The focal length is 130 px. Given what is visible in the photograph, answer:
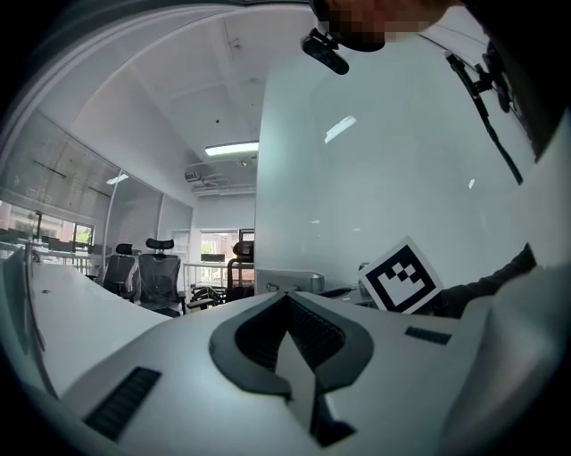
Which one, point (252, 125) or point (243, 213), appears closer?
point (252, 125)

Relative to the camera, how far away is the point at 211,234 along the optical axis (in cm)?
421.6

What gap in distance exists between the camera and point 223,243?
4.20m

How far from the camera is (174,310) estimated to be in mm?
1041

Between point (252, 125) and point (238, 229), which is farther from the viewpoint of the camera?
point (238, 229)

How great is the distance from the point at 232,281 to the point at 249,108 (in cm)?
313.5

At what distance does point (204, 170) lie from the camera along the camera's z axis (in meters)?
3.93

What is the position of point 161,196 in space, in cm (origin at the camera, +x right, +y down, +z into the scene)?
(-308.8, -77.4, 261.9)

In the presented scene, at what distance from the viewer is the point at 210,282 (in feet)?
12.10

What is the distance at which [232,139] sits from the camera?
2.95m

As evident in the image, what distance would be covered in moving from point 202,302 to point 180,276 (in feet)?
10.29

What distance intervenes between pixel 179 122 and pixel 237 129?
4.733 feet

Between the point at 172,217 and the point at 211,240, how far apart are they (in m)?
1.49

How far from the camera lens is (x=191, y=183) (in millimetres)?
3689

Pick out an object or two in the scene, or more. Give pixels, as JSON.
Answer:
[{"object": "door", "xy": [375, 179]}]

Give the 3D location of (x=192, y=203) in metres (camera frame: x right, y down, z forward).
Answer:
(-3.080, -0.787, 3.892)

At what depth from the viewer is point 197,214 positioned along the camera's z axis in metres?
4.14
